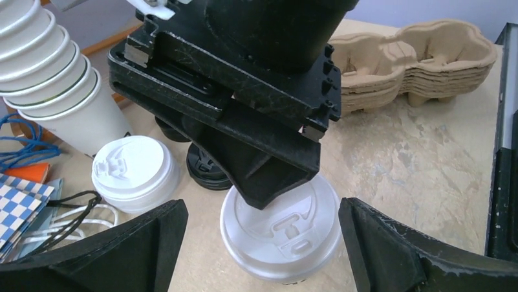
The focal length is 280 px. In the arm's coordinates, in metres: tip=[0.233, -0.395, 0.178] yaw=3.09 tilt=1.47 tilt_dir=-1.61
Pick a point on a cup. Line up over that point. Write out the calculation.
Cup: pixel (92, 124)
Going straight down, the gripper lands at: (273, 235)
Gap right in the picture ≈ -0.214 m
Gap up in the picture ≈ 0.151 m
Picture right, in the arm's axes = (cos(yaw), sin(yaw)) = (cos(3.09), sin(3.09)) = (-0.999, 0.052)
Picture up, in the arm's axes = (-sin(yaw), cos(yaw)) = (-0.052, -0.999)
Move = gap right · picture right + gap up · picture up = -0.214 · (-0.999, 0.052) + 0.151 · (-0.052, -0.999) = (0.206, -0.162) m
Goal = tip + move = (0.233, -0.395) + (0.206, -0.162) = (0.439, -0.557) m
Distance to move = √(0.206² + (-0.162)²) = 0.262 m
Lined up before moving (within 0.02 m)? 0.262 ≥ 0.02, so no
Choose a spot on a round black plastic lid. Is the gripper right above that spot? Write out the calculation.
Round black plastic lid: pixel (210, 177)
Going straight down, the gripper lands at: (273, 235)
Gap right in the picture ≈ -0.088 m
Gap up in the picture ≈ 0.111 m
Picture right, in the arm's axes = (cos(yaw), sin(yaw)) = (cos(3.09), sin(3.09)) = (-0.999, 0.052)
Picture up, in the arm's axes = (-sin(yaw), cos(yaw)) = (-0.052, -0.999)
Move = gap right · picture right + gap up · picture up = -0.088 · (-0.999, 0.052) + 0.111 · (-0.052, -0.999) = (0.082, -0.115) m
Goal = tip + move = (0.233, -0.395) + (0.082, -0.115) = (0.315, -0.510) m
Distance to move = √(0.082² + (-0.115)²) = 0.141 m
Lined up (within 0.02 m)? 0.141 ≥ 0.02, so no
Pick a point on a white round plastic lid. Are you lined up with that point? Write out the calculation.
White round plastic lid: pixel (130, 165)
Going straight down, the gripper lands at: (273, 235)
Gap right in the picture ≈ -0.177 m
Gap up in the picture ≈ 0.118 m
Picture right, in the arm's axes = (cos(yaw), sin(yaw)) = (cos(3.09), sin(3.09)) = (-0.999, 0.052)
Picture up, in the arm's axes = (-sin(yaw), cos(yaw)) = (-0.052, -0.999)
Move = gap right · picture right + gap up · picture up = -0.177 · (-0.999, 0.052) + 0.118 · (-0.052, -0.999) = (0.171, -0.127) m
Goal = tip + move = (0.233, -0.395) + (0.171, -0.127) = (0.404, -0.522) m
Distance to move = √(0.171² + (-0.127)²) = 0.213 m
Lined up (within 0.02 m)? 0.213 ≥ 0.02, so no
